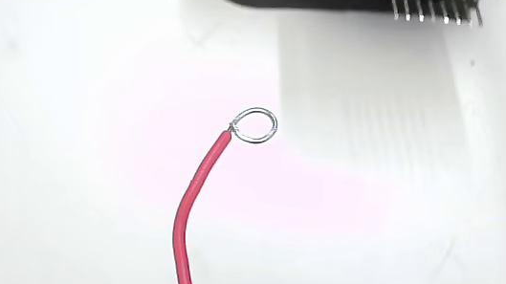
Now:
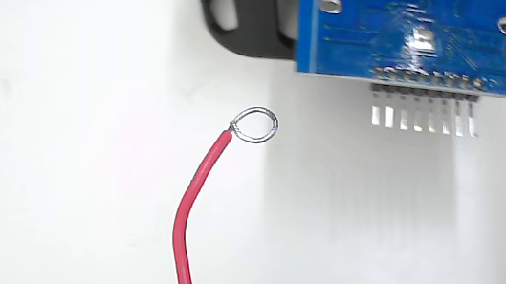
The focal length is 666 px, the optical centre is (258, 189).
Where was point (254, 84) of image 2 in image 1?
[262, 30]
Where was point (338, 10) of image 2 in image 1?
out of view
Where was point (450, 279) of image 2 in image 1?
[470, 185]
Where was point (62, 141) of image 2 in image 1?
[75, 87]
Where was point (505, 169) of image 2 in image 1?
[503, 92]
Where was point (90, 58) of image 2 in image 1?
[99, 17]
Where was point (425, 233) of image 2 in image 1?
[439, 146]
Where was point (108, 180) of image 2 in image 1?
[124, 117]
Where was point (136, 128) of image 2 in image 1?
[150, 71]
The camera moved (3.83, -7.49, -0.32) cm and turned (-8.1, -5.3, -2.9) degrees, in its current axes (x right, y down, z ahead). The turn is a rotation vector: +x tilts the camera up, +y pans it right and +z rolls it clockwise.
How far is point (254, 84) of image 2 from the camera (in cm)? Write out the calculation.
Same point in image 1: (262, 30)
Lens distortion: too large to triangulate
Estimated depth ≈ 31.4 cm
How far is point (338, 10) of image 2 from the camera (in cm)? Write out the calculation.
Same point in image 1: out of view, so can't triangulate
Estimated depth ≈ 23.1 cm
